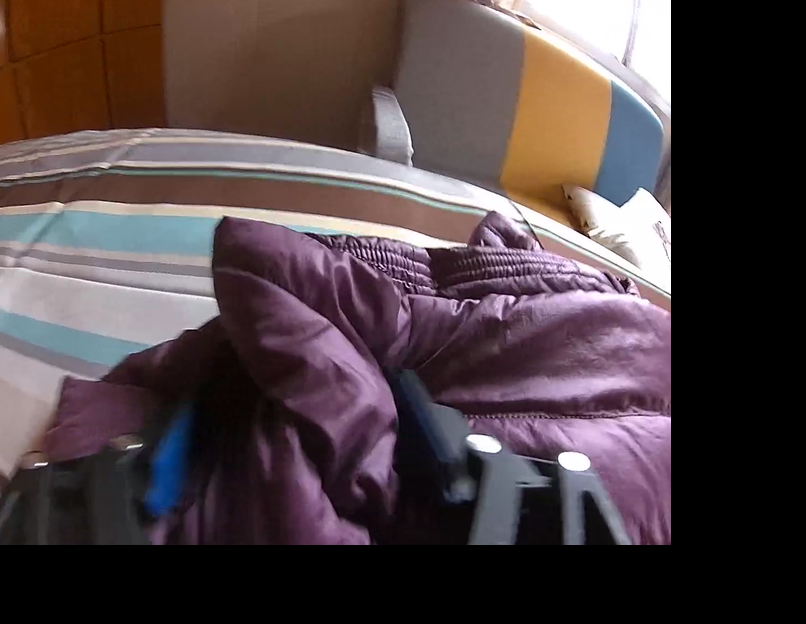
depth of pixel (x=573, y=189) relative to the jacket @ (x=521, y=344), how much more Approx. 29.3 inches
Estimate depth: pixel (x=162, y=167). Approx. 10.3 inches
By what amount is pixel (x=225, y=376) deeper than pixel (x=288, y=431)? Approx. 0.9 inches
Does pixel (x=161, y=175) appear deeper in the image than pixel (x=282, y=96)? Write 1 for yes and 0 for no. 0
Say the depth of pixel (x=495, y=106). Approx. 32.3 inches
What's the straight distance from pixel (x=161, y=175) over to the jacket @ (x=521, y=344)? Approx. 11.0 inches
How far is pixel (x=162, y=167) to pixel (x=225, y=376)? Approx. 9.2 inches
